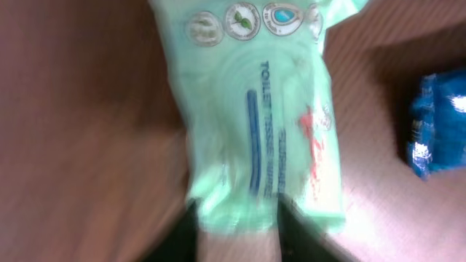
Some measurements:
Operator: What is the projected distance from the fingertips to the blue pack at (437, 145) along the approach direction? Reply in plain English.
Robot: The forward distance from the fingertips along the gripper's pointing direction to the blue pack is 3.4 cm.
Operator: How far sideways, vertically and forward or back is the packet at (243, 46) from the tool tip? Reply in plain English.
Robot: Getting the fingertips onto the packet at (243, 46) requires moving 0.5 cm right, 6.2 cm up and 2.7 cm forward.
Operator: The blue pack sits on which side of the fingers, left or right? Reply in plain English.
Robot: To center on the blue pack, the arm must translate right.
